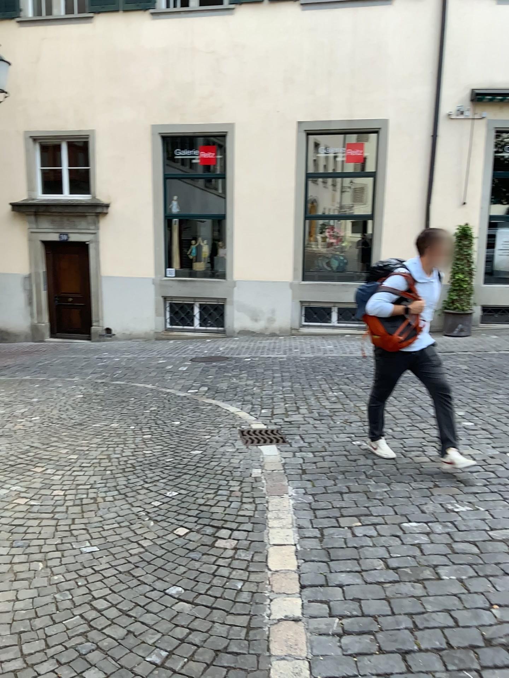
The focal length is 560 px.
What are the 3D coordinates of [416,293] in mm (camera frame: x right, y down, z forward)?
(1129, -303, 3961)

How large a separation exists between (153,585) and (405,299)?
246 centimetres

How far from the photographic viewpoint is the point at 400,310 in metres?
3.92

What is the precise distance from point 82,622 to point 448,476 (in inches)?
101

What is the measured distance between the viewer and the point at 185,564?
9.06 ft

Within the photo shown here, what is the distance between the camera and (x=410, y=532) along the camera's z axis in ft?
10.0

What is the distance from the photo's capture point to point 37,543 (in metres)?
2.95

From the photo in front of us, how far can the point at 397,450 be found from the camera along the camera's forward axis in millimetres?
4379

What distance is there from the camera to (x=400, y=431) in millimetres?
4816

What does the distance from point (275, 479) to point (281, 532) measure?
82 centimetres

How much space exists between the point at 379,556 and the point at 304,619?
0.65 meters

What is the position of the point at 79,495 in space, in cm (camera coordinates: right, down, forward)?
(-112, 101, 359)

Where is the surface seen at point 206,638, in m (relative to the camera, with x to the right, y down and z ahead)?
(-0.19, 1.19, 2.21)

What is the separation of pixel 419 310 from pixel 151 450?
234 cm

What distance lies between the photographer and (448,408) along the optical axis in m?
4.06

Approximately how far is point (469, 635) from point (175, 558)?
1.38m

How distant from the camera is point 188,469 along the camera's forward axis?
4.12m

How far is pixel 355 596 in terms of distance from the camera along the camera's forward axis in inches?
97.1
